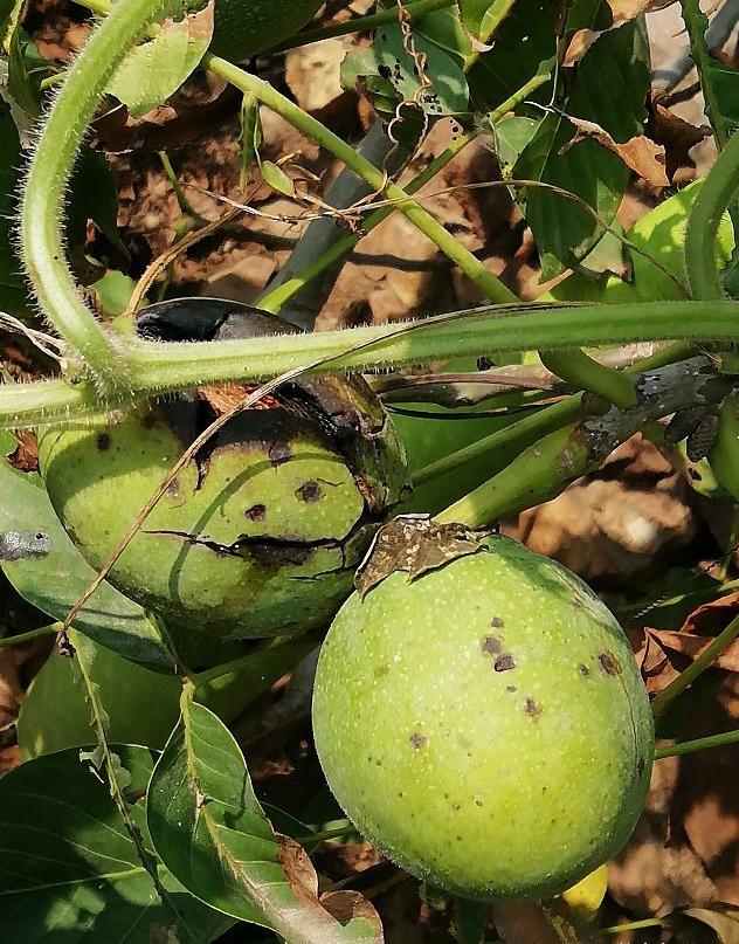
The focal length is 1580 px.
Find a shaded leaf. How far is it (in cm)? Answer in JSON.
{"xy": [587, 158], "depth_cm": 23.8}
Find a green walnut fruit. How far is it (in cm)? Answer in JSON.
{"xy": [482, 716], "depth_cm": 18.6}
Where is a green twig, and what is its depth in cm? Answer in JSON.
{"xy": [364, 173], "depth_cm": 22.1}
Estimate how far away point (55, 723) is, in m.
0.288
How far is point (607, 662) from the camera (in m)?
0.194
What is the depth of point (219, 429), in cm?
19.1
